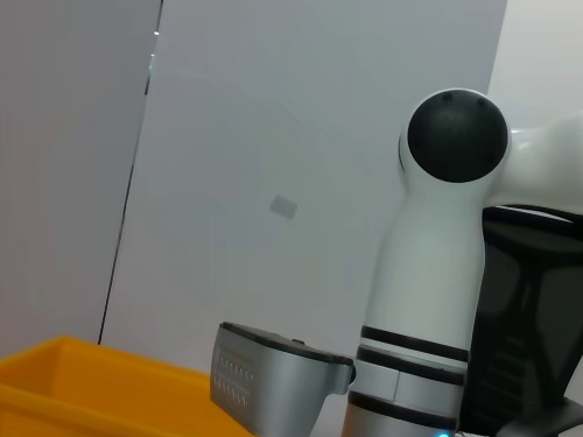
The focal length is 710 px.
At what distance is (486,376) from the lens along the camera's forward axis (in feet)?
5.589

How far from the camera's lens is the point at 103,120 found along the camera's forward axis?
0.787 m

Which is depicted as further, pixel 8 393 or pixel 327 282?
pixel 327 282

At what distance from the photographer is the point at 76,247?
79.0cm

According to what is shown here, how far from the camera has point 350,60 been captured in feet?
2.720

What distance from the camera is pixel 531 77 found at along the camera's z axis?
2297mm

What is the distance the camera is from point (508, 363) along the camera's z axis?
1.682 m

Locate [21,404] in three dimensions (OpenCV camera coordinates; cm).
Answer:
(-19.1, 13.2, 50.5)

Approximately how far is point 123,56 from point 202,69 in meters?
0.102

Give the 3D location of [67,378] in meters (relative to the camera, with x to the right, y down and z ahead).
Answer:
(-0.199, 0.142, 0.633)

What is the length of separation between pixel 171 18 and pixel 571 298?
3.953ft

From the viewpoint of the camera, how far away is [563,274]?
5.594 ft

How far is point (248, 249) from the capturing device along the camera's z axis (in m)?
0.863

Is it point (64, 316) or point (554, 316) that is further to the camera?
point (554, 316)

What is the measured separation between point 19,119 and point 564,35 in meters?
2.013

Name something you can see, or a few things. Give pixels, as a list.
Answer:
- trash can (105, 409)

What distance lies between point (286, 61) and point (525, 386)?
1096mm
